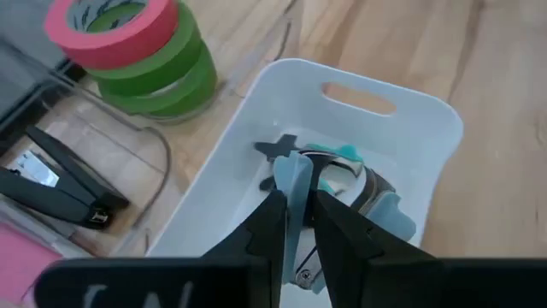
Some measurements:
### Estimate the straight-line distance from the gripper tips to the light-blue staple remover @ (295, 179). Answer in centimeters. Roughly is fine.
1 centimeter

